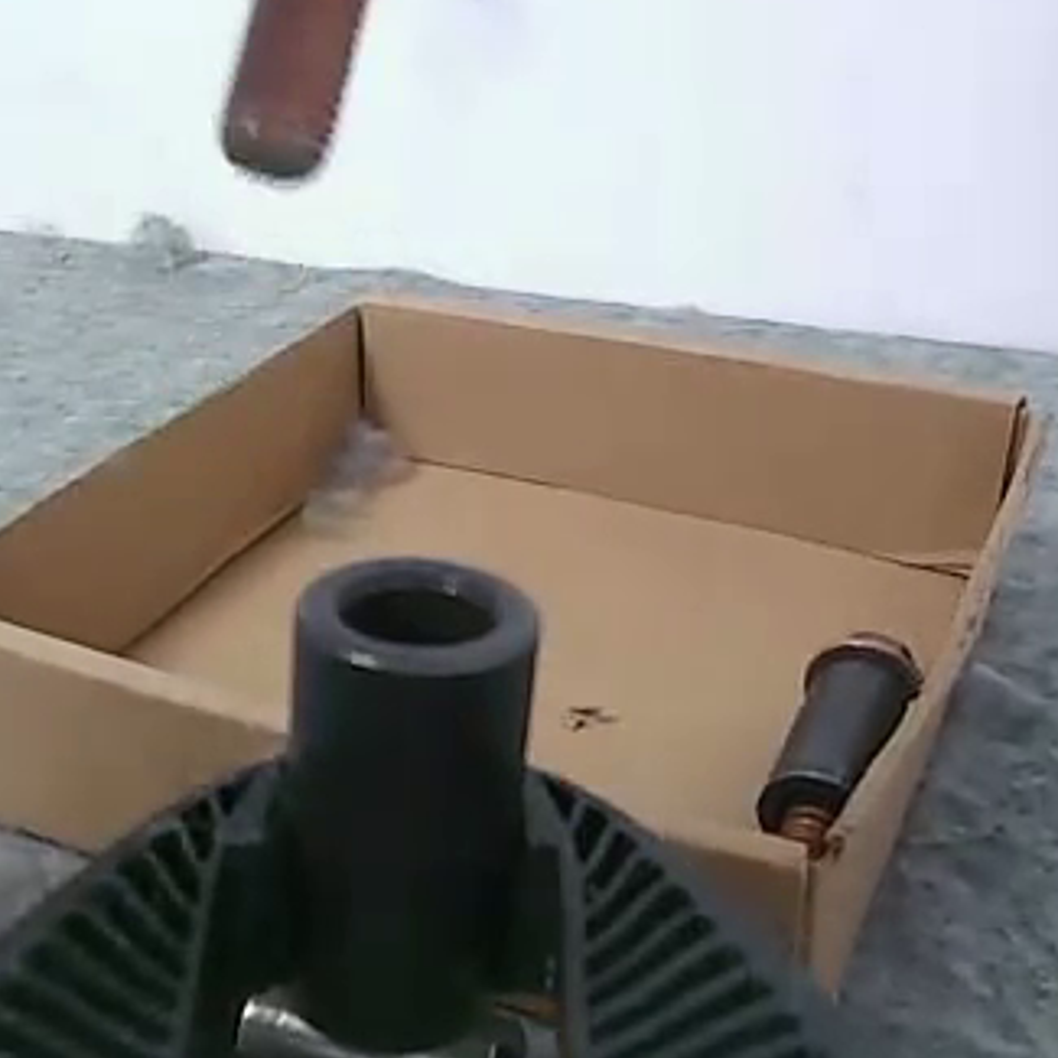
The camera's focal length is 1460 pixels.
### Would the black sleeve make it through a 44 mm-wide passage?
yes

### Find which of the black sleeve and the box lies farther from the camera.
the box

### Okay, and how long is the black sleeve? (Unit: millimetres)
40 mm

